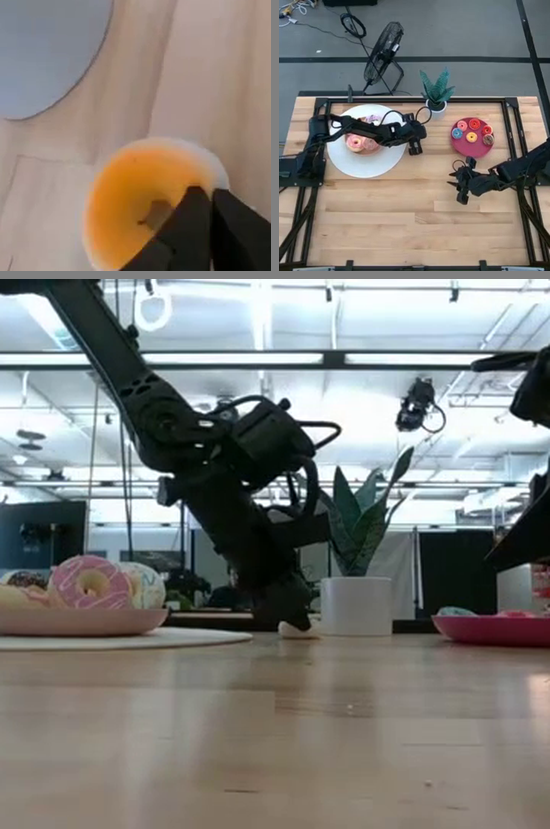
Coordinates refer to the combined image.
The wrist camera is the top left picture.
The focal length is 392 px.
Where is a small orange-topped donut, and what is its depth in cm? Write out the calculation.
Location: (129, 205)
Edges: (83, 237), (202, 147)
Size in the image = sqrt((202 - 83)**2 + (237 - 147)**2) = 149 px
Physical size ~ 4.5 cm
Depth = focal length * physical size / size in the image = 392 * 4.5 / 149 = 11.8 cm
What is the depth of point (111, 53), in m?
0.15
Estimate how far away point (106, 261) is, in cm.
11.4
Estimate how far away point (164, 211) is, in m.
0.12
